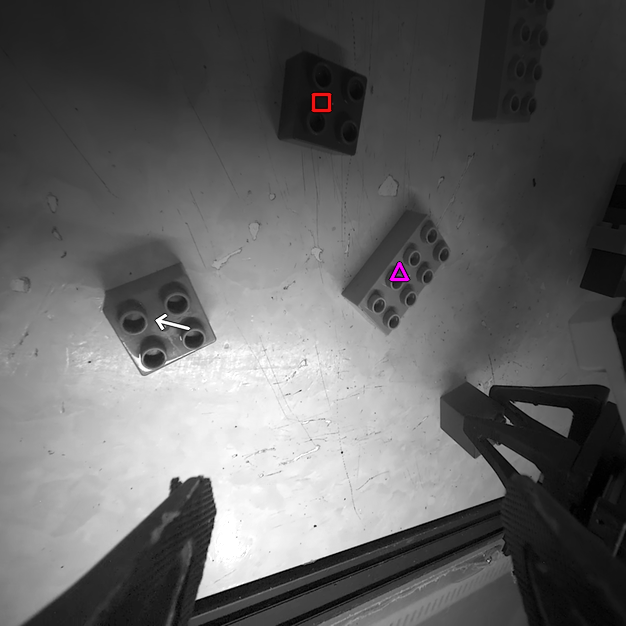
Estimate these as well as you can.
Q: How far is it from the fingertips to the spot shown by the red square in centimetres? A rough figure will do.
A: 14 cm
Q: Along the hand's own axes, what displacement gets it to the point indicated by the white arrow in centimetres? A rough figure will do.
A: 8 cm to the left, 2 cm up, 6 cm forward
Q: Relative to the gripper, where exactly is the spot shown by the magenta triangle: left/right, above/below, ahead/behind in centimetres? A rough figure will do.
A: 3 cm to the right, 1 cm up, 12 cm forward
